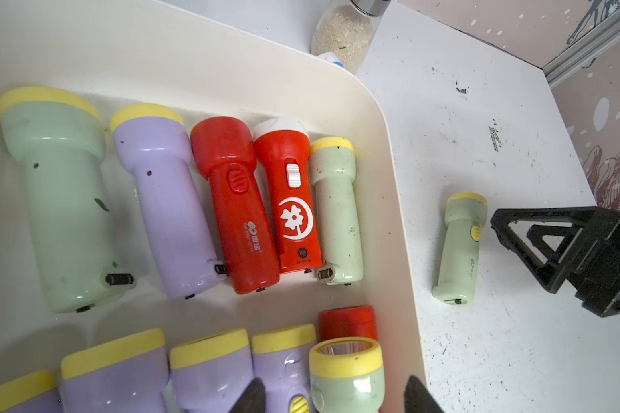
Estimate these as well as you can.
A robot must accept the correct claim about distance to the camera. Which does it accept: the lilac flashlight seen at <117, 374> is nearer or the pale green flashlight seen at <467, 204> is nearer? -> the lilac flashlight is nearer
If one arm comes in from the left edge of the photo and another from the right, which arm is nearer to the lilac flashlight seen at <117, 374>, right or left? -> left
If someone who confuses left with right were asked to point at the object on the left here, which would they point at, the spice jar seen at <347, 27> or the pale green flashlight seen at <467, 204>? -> the pale green flashlight
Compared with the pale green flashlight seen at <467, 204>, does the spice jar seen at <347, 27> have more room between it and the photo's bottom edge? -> yes
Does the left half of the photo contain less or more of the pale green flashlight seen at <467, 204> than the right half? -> less
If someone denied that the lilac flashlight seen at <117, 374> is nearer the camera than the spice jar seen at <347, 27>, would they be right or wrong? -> wrong
